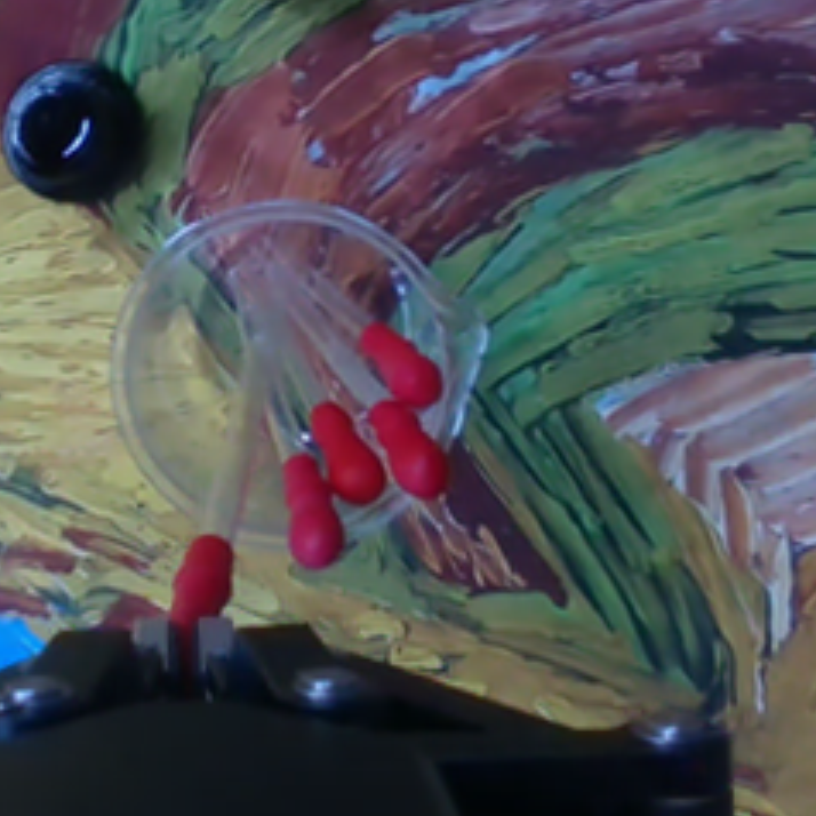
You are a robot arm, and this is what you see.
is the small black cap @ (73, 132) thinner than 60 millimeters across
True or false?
true
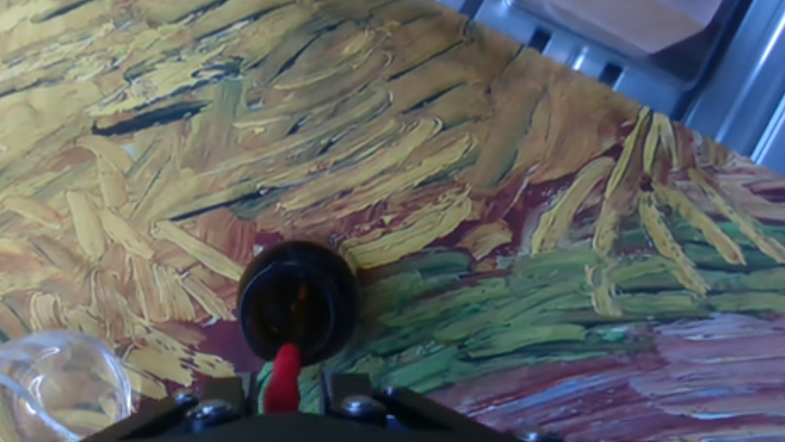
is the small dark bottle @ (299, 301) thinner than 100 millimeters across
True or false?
true
